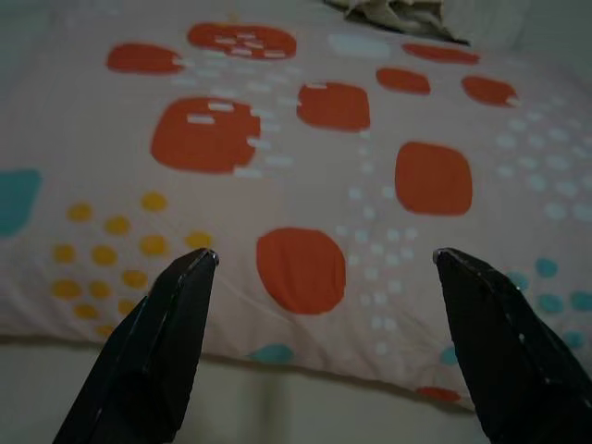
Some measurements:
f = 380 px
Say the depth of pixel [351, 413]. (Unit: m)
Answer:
approximately 0.288 m
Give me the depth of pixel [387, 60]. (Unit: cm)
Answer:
approximately 34.2 cm
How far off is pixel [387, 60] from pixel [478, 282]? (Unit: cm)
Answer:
approximately 30.5 cm
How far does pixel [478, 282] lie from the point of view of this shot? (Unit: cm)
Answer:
approximately 8.6 cm
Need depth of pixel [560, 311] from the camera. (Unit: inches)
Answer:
approximately 9.7 in
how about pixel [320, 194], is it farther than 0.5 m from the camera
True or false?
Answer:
false
